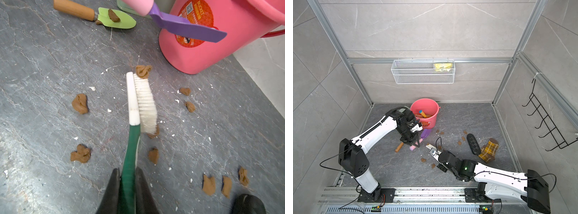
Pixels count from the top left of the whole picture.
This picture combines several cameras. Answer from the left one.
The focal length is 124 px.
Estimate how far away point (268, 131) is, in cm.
37.9
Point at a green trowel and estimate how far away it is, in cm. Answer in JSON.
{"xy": [127, 23], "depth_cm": 32.3}
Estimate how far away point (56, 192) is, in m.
0.172
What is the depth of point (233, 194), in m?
0.264
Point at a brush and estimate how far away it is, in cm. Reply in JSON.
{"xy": [142, 99], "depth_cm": 13.1}
